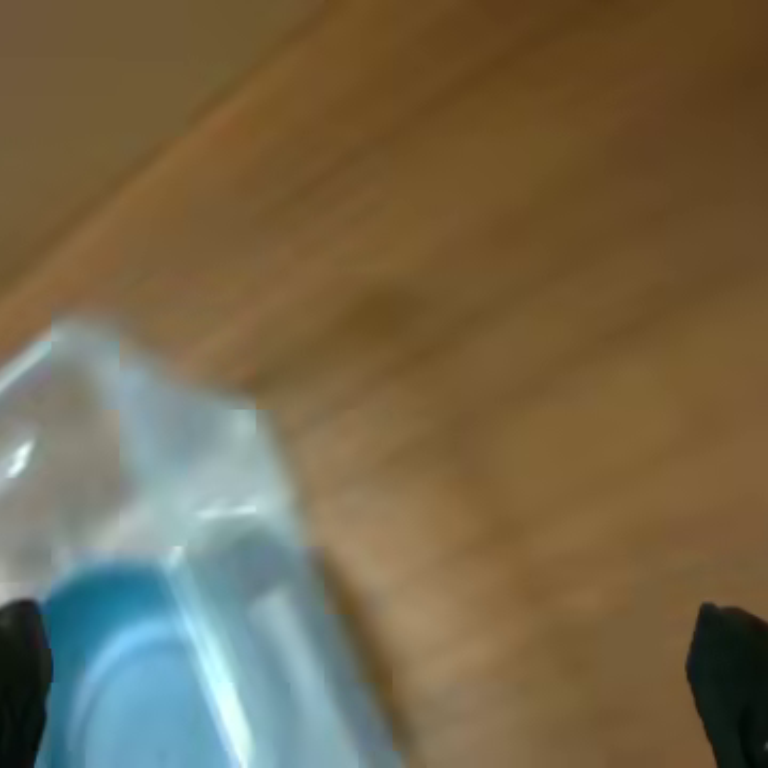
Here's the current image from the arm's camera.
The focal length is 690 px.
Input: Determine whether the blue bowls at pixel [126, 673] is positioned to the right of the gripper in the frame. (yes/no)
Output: no
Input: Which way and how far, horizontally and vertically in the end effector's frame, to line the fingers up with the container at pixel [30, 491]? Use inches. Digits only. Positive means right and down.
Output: [-8.0, 5.8]
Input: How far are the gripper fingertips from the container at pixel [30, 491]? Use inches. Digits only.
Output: 14.0
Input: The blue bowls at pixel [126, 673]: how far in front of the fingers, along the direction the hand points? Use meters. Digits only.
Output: 0.233
